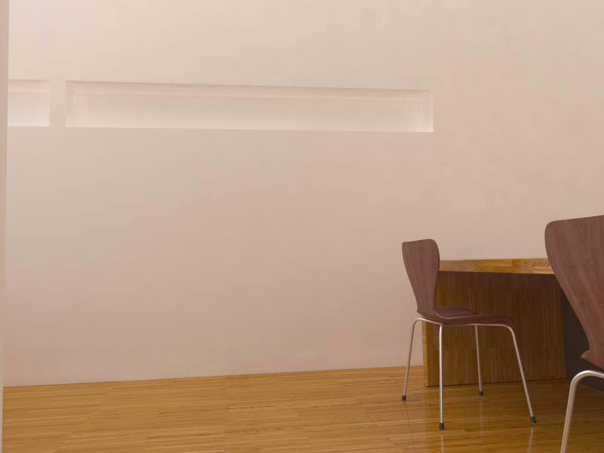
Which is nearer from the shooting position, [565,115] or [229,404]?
[229,404]

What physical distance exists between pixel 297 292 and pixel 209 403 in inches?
34.2

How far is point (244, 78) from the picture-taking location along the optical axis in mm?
3024

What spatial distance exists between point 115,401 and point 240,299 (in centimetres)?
84

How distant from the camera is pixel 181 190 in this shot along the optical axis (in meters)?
2.93

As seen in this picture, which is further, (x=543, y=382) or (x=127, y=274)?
(x=127, y=274)

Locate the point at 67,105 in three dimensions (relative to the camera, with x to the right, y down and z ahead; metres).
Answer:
(-1.30, -0.67, 2.90)

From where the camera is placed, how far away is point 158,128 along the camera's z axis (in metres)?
2.93

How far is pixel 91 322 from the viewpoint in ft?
9.22

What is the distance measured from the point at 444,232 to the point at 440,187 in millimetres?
271

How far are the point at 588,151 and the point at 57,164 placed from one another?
3178mm

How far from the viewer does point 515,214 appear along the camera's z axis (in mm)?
3202

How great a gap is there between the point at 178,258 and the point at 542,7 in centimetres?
275

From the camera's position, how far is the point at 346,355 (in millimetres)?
2993

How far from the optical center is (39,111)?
3.06 meters

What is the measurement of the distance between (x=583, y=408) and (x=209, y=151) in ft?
7.22

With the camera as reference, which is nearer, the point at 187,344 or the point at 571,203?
the point at 187,344

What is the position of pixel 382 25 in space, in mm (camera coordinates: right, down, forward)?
(488, -1220, 3168)

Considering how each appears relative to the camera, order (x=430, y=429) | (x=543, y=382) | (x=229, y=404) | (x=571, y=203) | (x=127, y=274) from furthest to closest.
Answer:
(x=571, y=203), (x=127, y=274), (x=543, y=382), (x=229, y=404), (x=430, y=429)

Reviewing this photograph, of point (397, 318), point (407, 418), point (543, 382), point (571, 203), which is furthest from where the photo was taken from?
point (571, 203)

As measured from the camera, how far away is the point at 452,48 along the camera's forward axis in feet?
10.6

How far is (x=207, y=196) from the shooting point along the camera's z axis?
2945 millimetres

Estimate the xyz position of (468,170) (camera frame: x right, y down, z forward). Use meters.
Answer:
(1.01, -0.34, 3.18)
